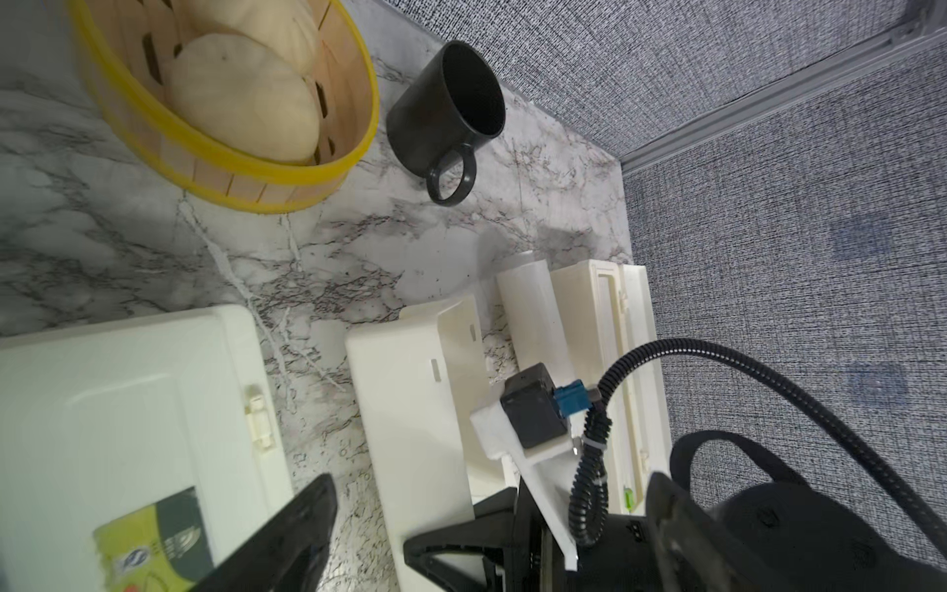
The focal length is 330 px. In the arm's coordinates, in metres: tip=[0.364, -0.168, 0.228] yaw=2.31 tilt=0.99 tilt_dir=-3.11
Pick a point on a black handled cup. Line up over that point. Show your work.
Black handled cup: at (449, 114)
Spot straight below the gripper: (281, 423)
Gap right in the image ≈ 0.076 m
Gap up in the image ≈ 0.234 m
Image right, in the arm's axes = (cos(yaw), sin(yaw)) = (cos(2.31), sin(2.31)) = (-0.674, 0.739)
Image up, in the arm's axes = (-sin(yaw), cos(yaw)) = (-0.739, -0.674)
Move = gap right × image right + gap up × image up = 0.076 × (-0.674, 0.739) + 0.234 × (-0.739, -0.674) = (-0.224, -0.102) m
Goal = tip + move = (0.364, -0.168) + (-0.224, -0.102) = (0.140, -0.270) m
Distance to move = √((-0.224)² + (-0.102)²) = 0.246 m
Lined up before moving (within 0.02 m)? 0.246 ≥ 0.02, so no
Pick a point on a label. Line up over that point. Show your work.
Label: at (153, 545)
Spot straight below the gripper: (281, 423)
Gap right in the image ≈ -0.063 m
Gap up in the image ≈ -0.032 m
Image right, in the arm's axes = (cos(yaw), sin(yaw)) = (cos(2.31), sin(2.31)) = (-0.674, 0.739)
Image up, in the arm's axes = (-sin(yaw), cos(yaw)) = (-0.739, -0.674)
Move = gap right × image right + gap up × image up = -0.063 × (-0.674, 0.739) + (-0.032) × (-0.739, -0.674) = (0.066, -0.025) m
Goal = tip + move = (0.364, -0.168) + (0.066, -0.025) = (0.430, -0.193) m
Distance to move = √(0.066² + (-0.025)²) = 0.071 m
Lined up before moving (within 0.02 m)? 0.071 ≥ 0.02, so no
